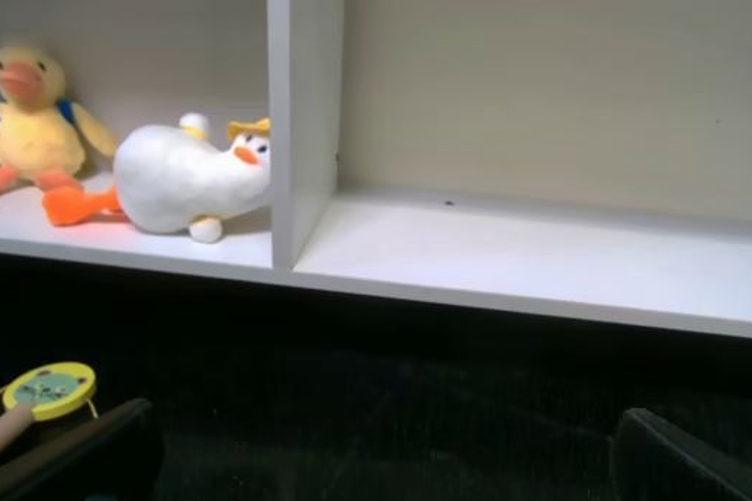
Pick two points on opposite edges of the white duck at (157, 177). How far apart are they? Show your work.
True size ≈ 7.2 cm
Edge pixels: (153, 232), (161, 126)
Size in the image = √((161 - 153)² + (232 - 126)²) = 106 px
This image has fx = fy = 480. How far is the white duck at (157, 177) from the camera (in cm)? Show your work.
Depth = focal length × true size / size in the image = 480 × 7.2 / 106 = 32.6 cm
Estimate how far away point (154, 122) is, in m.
0.455
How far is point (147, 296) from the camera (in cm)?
39.9
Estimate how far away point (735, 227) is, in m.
0.471
